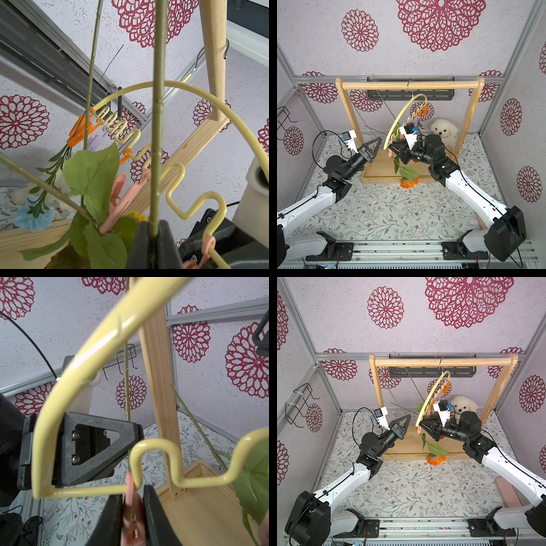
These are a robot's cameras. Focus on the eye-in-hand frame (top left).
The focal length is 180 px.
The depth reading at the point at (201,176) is seventy-two centimetres.
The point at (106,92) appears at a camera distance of sixty centimetres.
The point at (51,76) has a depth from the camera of forty centimetres.
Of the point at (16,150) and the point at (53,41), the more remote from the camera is the point at (16,150).
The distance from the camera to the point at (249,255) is fourteen centimetres.
